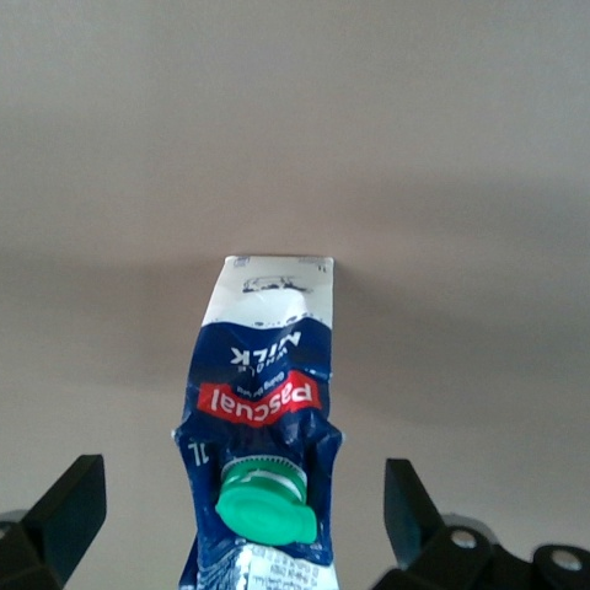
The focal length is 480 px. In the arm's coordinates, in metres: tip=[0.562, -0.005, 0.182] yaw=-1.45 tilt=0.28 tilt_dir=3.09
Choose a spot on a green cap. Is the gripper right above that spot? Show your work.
Green cap: pixel (262, 498)
Spot straight below the gripper: (249, 470)
Offset right in the picture ≈ 0.006 m
Offset up in the picture ≈ -0.001 m
Picture right, in the arm's axes = (cos(yaw), sin(yaw)) = (cos(-1.45), sin(-1.45)) = (0.121, -0.993)
Picture up, in the arm's axes = (-sin(yaw), cos(yaw)) = (0.993, 0.121)
Move = offset right × picture right + offset up × picture up = 0.006 × (0.121, -0.993) + (-0.001) × (0.993, 0.121) = (0.000, -0.006) m
New position = tip + move = (0.562, -0.005) + (0.000, -0.006) = (0.562, -0.011) m
Length of the move = √(0.000² + (-0.006)²) = 0.006 m
Lined up (within 0.02 m)? 0.006 < 0.02, so yes
